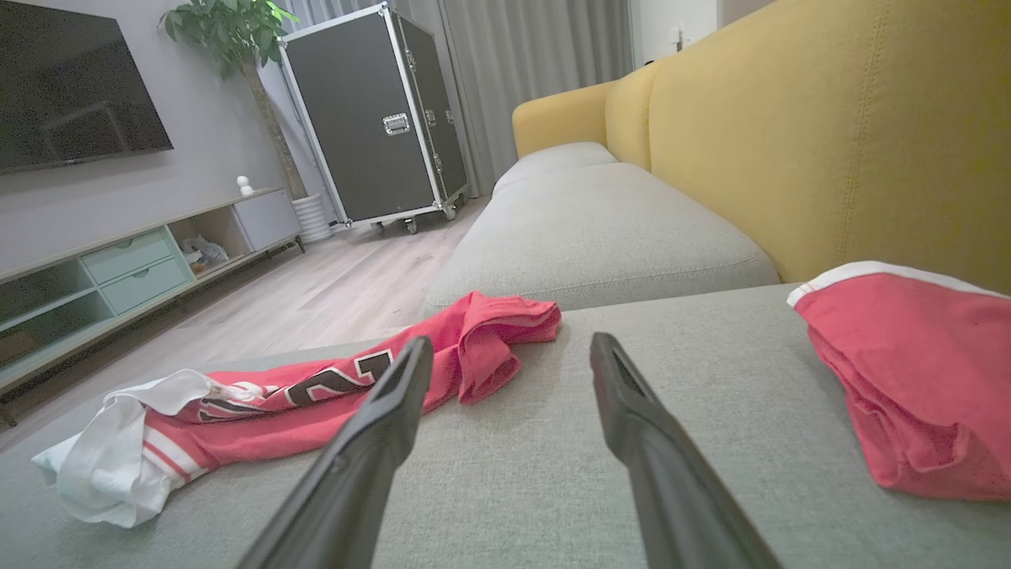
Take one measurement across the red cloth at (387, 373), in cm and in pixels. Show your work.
True size ≈ 33.3 cm
Edge pixels: (145, 449), (559, 321)
Size in the image = √((559 − 145)² + (449 − 321)²) = 433 px
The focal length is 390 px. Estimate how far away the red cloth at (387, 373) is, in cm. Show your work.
Depth = focal length × true size / size in the image = 390 × 33.3 / 433 = 30.0 cm
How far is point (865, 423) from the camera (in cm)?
19.6
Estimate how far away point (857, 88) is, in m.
0.409
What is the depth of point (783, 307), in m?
0.347
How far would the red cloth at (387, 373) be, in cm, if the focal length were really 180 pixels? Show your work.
Depth = focal length × true size / size in the image = 180 × 33.3 / 433 = 13.8 cm
